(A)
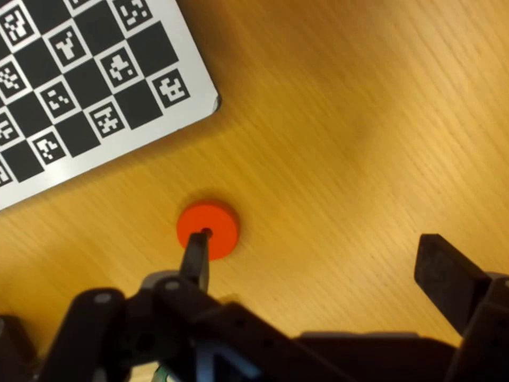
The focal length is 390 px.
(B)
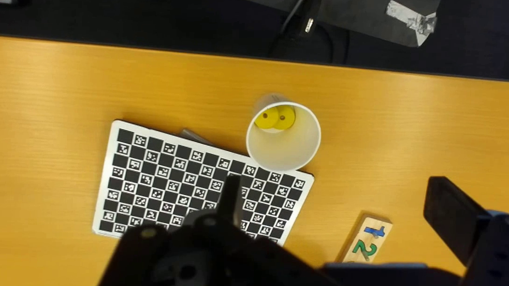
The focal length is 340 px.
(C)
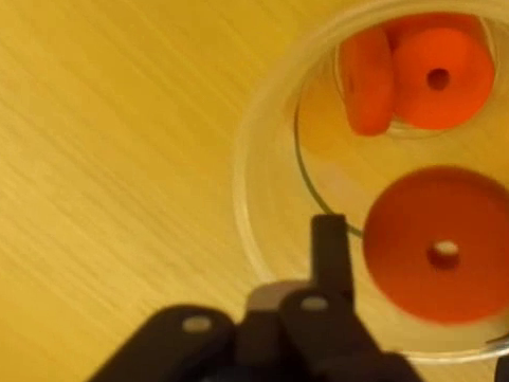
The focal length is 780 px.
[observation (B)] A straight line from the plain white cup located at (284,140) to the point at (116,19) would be 1134 millimeters long.
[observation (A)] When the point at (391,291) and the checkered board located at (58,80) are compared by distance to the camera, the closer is the checkered board located at (58,80).
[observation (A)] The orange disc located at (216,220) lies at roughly 224 millimeters from the camera.
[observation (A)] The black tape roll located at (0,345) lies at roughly 227 millimeters from the camera.
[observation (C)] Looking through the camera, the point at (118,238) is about 323 millimeters away.
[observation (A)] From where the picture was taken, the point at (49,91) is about 202 millimeters away.
